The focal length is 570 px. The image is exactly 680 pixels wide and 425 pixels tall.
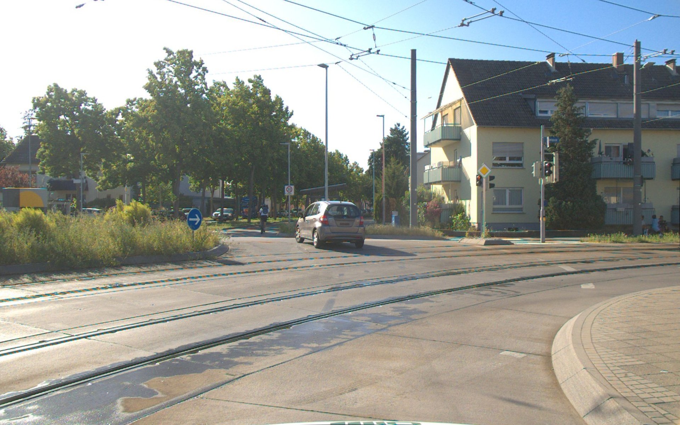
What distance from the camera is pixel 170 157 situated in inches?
1703

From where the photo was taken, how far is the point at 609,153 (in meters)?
38.0

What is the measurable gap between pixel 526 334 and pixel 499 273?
5935 mm

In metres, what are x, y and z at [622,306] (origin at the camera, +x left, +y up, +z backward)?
(-3.80, -1.27, -7.86)

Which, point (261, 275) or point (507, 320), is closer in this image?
point (507, 320)

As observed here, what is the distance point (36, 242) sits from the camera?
41.0ft

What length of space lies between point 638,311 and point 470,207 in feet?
101

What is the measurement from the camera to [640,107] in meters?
38.2

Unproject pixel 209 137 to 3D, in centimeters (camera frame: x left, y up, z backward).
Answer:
(1061, 532, -4452)

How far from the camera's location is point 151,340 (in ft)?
21.0

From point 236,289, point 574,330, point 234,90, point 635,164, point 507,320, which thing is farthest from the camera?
point 234,90

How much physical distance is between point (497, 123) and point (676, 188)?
1318 centimetres

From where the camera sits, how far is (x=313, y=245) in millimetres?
19835

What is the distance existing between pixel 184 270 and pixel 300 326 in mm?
6588

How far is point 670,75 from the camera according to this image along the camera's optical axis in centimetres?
4265

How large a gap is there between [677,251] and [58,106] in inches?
1760

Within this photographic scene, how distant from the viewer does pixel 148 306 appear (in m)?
8.55

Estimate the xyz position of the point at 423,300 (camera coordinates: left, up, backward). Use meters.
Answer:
(-1.27, -1.42, -9.30)

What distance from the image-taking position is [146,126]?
42378 millimetres

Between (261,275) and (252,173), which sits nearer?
(261,275)

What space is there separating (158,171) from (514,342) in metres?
61.8

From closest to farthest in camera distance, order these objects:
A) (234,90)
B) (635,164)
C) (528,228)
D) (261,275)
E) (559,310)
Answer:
(559,310)
(261,275)
(635,164)
(528,228)
(234,90)

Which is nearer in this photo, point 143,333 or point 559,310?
point 143,333
